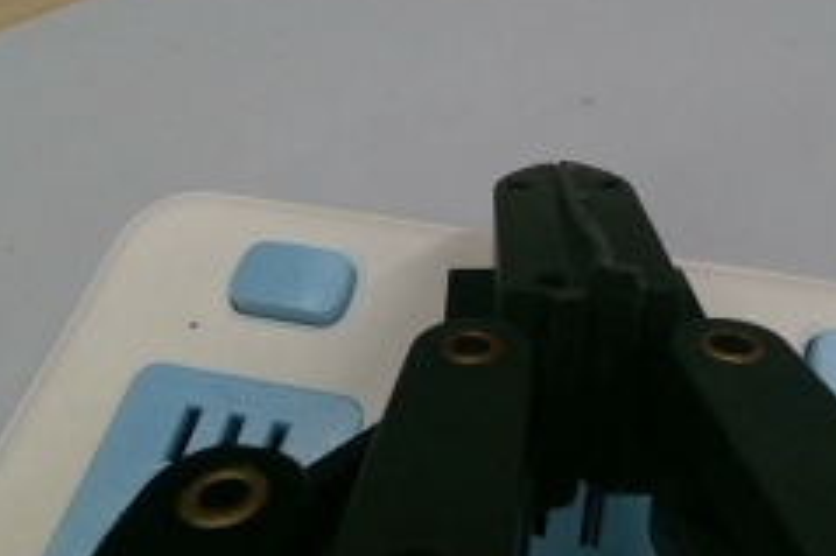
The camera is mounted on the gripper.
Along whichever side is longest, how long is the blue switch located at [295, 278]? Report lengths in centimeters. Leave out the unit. 1.8
